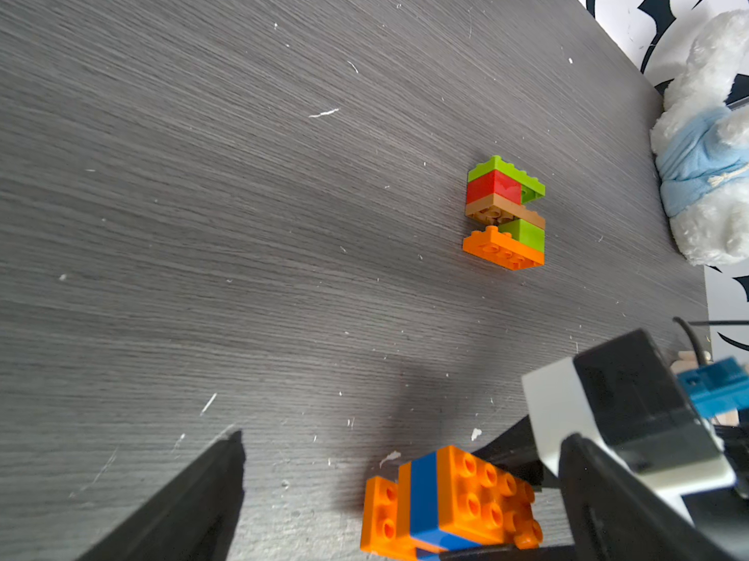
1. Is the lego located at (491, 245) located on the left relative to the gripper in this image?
No.
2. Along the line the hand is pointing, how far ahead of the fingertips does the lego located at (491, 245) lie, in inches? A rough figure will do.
~7 in.
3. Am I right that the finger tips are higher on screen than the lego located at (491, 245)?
No.
